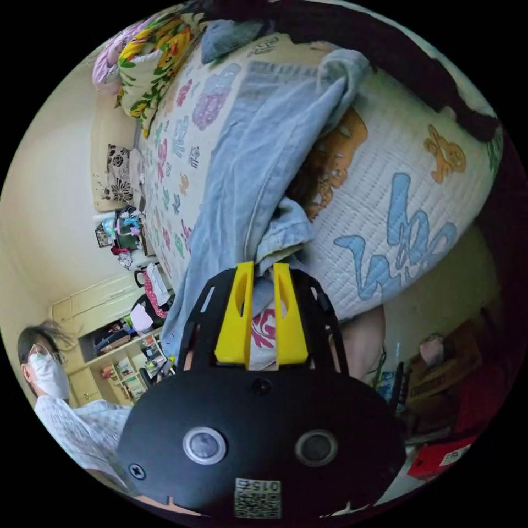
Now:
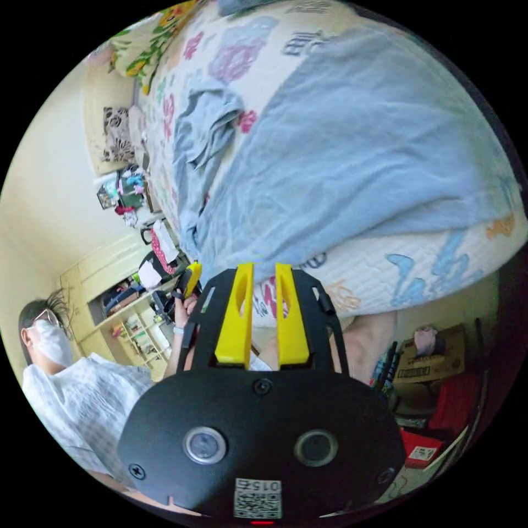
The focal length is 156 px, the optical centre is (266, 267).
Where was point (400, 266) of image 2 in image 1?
[352, 248]
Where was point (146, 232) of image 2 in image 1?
[140, 274]
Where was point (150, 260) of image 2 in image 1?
[142, 304]
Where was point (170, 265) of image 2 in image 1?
[162, 308]
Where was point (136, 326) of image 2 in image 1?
[127, 371]
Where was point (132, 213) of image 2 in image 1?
[127, 254]
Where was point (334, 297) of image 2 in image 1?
hidden
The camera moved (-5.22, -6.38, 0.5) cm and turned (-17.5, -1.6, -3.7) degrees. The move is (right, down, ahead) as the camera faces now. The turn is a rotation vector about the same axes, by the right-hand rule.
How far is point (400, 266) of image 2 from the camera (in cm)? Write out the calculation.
Match in image 1: (352, 248)
Lens distortion: too large to triangulate
Depth ~ 14.6 cm
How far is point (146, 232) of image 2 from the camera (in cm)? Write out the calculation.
Match in image 1: (140, 274)
Lens distortion: too large to triangulate
Depth ~ 158.3 cm
